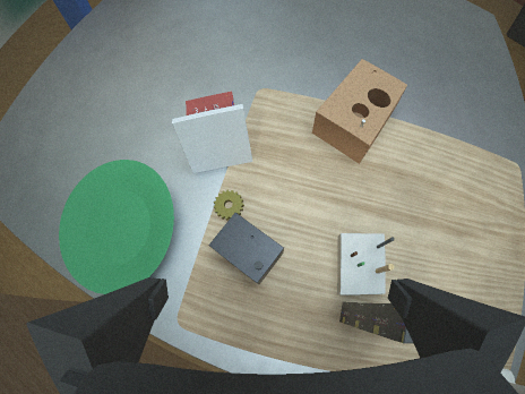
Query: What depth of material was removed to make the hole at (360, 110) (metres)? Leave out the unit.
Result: 0.024
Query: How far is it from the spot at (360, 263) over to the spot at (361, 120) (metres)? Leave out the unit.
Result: 0.197
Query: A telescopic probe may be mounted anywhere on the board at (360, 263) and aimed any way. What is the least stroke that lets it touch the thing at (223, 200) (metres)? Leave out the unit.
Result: 0.138
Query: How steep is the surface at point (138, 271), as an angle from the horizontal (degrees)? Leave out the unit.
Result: 26
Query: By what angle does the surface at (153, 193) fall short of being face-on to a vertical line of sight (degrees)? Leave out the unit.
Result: 25
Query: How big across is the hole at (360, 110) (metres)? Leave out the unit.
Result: 0.027
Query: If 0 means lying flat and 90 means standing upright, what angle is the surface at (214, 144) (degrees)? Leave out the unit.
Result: 74
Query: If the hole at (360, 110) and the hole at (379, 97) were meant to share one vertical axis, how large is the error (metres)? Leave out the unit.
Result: 0.045
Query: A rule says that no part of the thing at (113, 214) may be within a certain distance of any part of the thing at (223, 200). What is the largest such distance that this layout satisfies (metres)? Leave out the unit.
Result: 0.056
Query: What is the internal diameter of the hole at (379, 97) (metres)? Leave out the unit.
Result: 0.039
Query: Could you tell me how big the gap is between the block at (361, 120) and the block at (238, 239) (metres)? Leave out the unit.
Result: 0.179
